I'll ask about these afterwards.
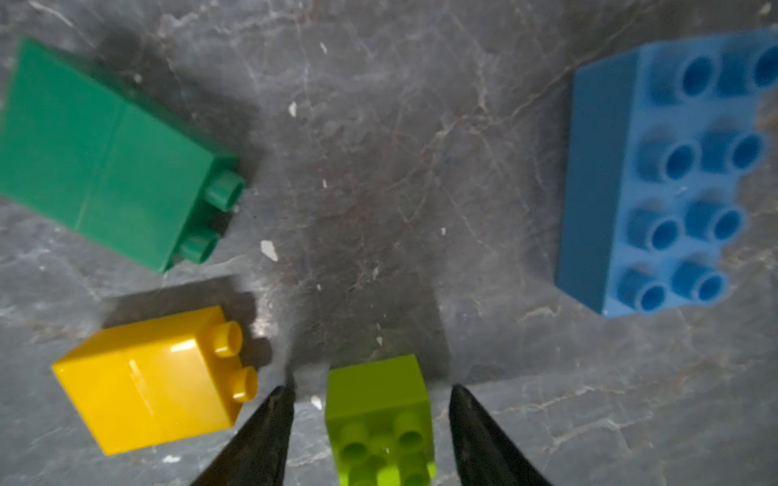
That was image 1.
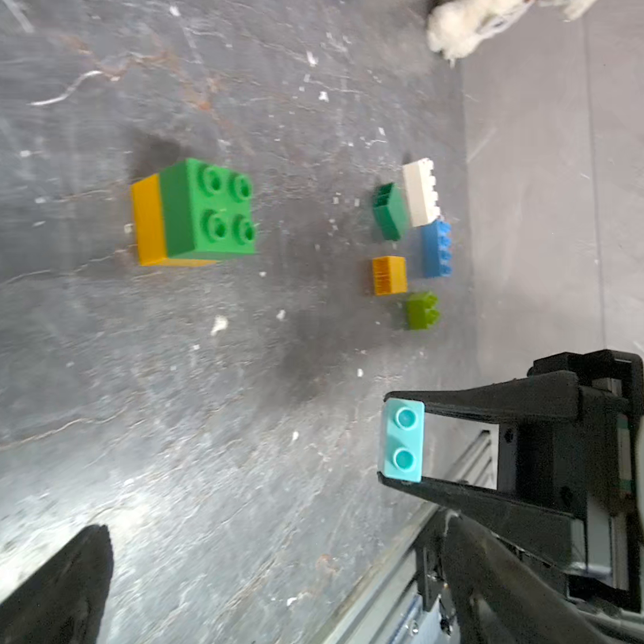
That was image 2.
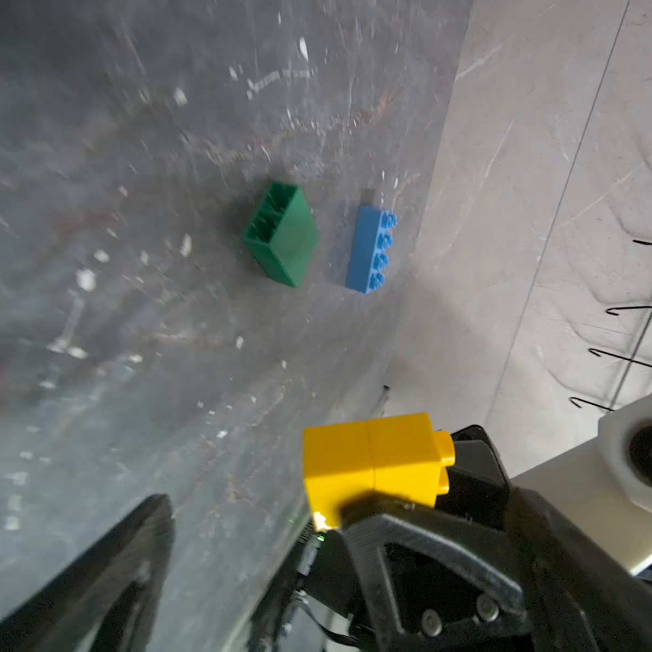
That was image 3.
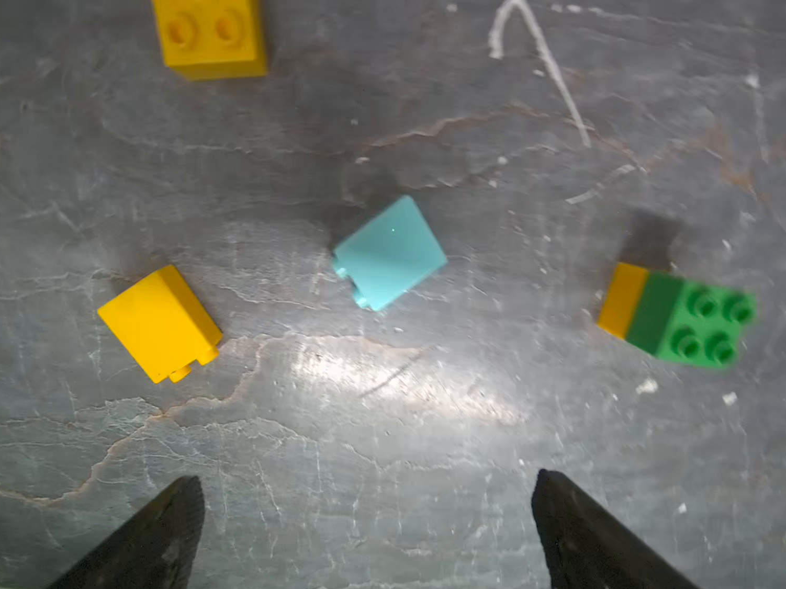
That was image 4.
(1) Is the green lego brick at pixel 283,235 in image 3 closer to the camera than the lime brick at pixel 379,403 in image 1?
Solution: No
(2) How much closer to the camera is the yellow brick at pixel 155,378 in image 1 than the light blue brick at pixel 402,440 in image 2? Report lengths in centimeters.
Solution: 9.6 cm
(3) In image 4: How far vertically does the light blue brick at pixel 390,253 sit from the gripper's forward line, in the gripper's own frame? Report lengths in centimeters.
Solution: Up by 3.7 cm
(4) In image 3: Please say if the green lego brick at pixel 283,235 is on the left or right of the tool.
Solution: Left
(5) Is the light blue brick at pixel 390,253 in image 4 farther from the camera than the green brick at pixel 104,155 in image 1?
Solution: Yes
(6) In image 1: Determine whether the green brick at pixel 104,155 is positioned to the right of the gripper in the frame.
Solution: No
